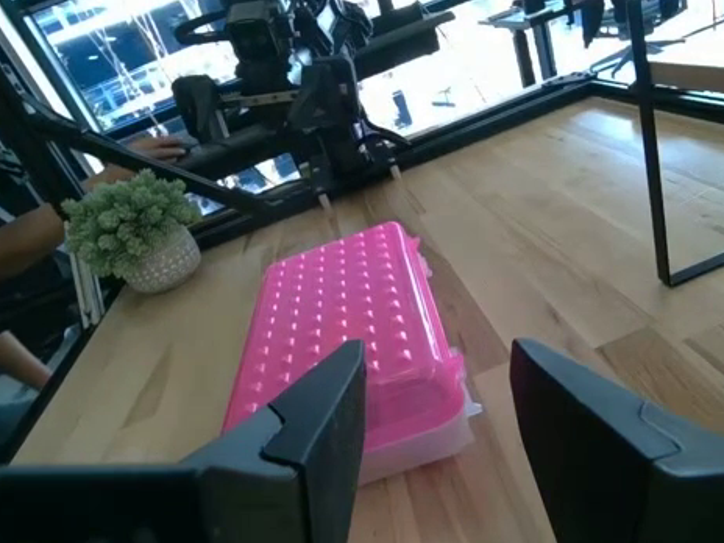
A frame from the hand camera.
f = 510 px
Question: How far into the scene is the spot at pixel 709,259, counting from the camera?
Answer: The depth is 32.7 centimetres.

Question: the spot at pixel 88,255 further from lens than the spot at pixel 376,395
Yes or no?
Answer: Yes.

Question: Please compute the straight-line distance between the spot at pixel 709,259 and the spot at pixel 228,269.
Answer: Looks like 50.6 centimetres.

